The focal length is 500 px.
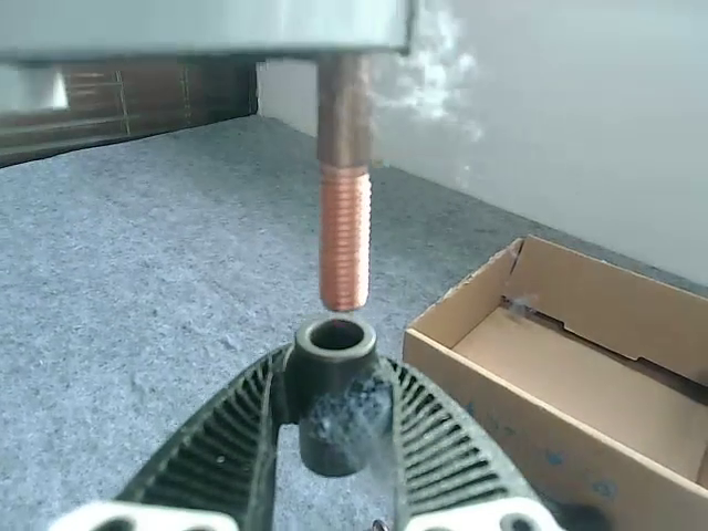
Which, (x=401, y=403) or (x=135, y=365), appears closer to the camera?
(x=401, y=403)

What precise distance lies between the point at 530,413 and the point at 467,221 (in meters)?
0.287

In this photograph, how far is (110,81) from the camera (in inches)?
23.55

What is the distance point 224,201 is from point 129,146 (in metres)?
0.208

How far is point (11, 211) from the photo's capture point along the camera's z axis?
467 millimetres

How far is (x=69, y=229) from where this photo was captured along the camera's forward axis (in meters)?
0.444

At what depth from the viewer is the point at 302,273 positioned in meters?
0.402

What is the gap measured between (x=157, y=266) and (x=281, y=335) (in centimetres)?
13.6

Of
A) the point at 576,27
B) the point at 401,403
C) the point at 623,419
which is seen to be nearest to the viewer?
the point at 401,403

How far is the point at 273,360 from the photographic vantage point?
116 millimetres

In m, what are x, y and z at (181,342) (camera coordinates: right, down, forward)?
(-0.121, 0.050, 0.327)

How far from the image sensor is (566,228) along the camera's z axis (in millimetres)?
490

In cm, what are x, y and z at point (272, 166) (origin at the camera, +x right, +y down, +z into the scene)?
(-11.2, -11.9, 59.5)

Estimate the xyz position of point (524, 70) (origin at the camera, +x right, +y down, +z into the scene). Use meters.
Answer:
(0.146, -0.181, 0.463)

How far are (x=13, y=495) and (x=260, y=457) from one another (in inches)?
8.57

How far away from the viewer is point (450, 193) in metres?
0.551

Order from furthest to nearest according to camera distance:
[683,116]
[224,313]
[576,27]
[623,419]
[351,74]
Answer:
[576,27] > [683,116] > [224,313] > [623,419] > [351,74]

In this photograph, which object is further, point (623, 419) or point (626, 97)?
point (626, 97)

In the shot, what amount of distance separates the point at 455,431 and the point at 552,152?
0.433 meters

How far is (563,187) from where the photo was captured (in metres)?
0.477

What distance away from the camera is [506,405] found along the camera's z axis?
0.784ft

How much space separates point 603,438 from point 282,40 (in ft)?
0.692

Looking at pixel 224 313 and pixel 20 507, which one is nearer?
pixel 20 507
